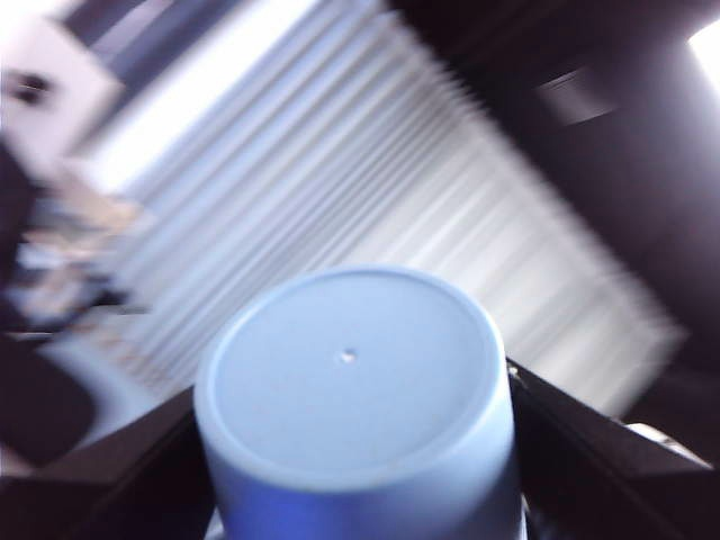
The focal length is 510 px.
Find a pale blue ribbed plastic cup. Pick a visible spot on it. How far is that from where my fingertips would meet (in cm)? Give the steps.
Where the fingertips would meet: at (367, 373), depth ≈ 13.3 cm
Pale blue ribbed plastic cup: at (353, 410), depth ≈ 8.6 cm
Forward = object depth − fingertip depth = 8.6 − 13.3 = -4.7 cm
Right of the fingertips ≈ -0.2 cm
Down from the fingertips ≈ -0.4 cm
Distance = √(forward² + right² + down²) = √((-4.7)² + (-0.2)² + (-0.4)²) = 4.7 cm
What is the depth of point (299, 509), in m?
0.078
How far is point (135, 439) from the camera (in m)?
0.089
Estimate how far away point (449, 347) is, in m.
0.094
